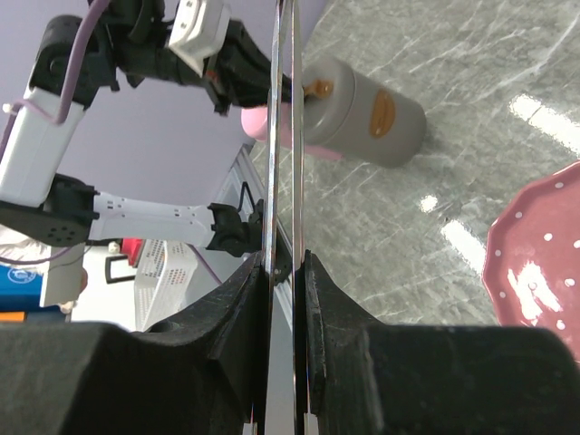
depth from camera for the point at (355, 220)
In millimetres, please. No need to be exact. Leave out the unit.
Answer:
569
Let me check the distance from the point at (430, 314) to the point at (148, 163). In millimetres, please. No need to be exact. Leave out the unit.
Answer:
720
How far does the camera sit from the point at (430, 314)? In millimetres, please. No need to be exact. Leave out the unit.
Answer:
442
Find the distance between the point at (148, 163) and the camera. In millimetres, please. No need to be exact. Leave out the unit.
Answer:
863
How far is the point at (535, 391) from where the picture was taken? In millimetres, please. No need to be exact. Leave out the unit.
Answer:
30
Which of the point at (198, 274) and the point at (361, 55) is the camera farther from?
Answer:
point at (198, 274)
